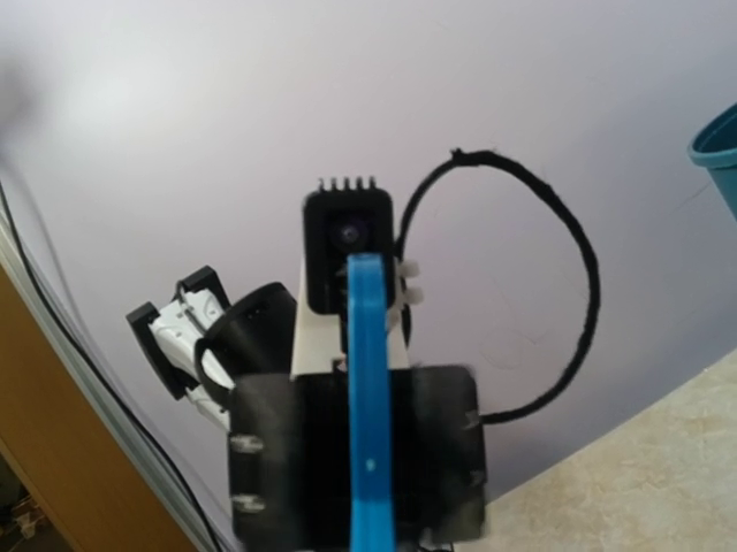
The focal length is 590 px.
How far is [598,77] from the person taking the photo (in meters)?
0.65

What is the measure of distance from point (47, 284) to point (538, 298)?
2.079 feet

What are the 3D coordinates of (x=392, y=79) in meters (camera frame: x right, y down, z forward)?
(0.034, -0.230, 0.666)

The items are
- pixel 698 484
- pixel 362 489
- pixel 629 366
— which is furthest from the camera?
pixel 629 366

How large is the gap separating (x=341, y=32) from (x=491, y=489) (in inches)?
23.87

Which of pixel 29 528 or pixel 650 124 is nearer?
pixel 650 124

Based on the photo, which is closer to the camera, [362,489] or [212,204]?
[362,489]

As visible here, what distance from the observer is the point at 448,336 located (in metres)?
0.71

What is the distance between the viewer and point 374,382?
118 millimetres

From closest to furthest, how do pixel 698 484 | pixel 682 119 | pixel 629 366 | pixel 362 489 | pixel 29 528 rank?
1. pixel 362 489
2. pixel 698 484
3. pixel 682 119
4. pixel 629 366
5. pixel 29 528

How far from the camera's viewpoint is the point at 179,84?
0.68m

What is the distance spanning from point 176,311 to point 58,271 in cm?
31.3

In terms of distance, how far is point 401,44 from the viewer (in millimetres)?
660

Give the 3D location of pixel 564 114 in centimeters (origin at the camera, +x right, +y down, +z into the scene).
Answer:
(24.0, -19.2, 66.3)

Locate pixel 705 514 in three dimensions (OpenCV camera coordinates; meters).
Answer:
(0.297, 0.206, 0.444)

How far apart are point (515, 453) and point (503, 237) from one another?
28.0cm

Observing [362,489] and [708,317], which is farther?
[708,317]

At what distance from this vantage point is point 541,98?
0.66m

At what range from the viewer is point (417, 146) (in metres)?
0.68

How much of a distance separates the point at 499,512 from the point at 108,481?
103.3 centimetres

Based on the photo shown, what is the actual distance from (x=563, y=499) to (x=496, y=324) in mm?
221

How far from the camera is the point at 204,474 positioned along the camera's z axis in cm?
75.8

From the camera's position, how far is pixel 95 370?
0.71 metres
